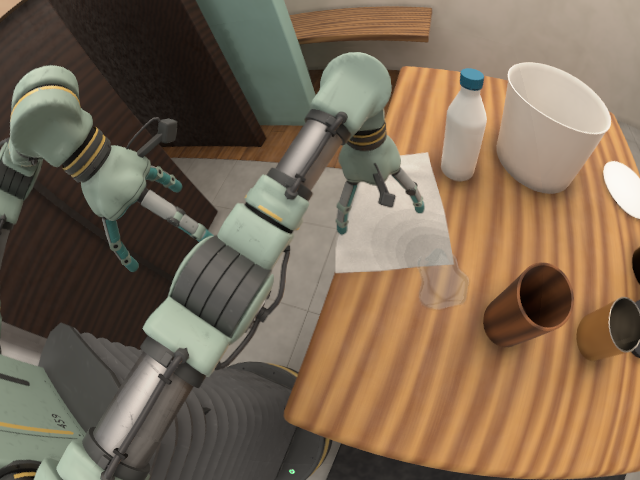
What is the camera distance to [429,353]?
16.30 inches

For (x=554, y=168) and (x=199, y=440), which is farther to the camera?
(x=554, y=168)

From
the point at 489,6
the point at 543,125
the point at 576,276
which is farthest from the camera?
the point at 489,6

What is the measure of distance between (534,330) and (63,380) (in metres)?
0.691

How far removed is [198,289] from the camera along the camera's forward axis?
0.242m

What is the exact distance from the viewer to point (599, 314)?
293mm

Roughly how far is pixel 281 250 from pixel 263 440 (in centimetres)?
62.8

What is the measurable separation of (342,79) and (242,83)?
179.6 centimetres

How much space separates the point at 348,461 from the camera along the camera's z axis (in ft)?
3.042

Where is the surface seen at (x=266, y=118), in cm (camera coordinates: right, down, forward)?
(-40.2, -91.3, 198.8)

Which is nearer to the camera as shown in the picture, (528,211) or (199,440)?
(199,440)

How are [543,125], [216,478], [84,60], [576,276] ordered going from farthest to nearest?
1. [84,60]
2. [216,478]
3. [576,276]
4. [543,125]

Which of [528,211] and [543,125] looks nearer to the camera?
[543,125]

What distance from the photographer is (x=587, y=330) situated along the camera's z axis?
1.024 feet

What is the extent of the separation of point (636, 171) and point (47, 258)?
6.628ft

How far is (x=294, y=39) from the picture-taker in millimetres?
1381

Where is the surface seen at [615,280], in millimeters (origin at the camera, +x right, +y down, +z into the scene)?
(600, 82, 352)

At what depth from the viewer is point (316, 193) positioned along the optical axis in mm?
1625

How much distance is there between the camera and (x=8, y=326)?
3.149 feet

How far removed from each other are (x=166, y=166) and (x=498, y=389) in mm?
1557

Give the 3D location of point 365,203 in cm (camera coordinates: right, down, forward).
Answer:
(9.3, -7.5, 57.5)

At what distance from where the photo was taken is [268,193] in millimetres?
282

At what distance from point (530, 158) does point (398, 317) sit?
1.328ft
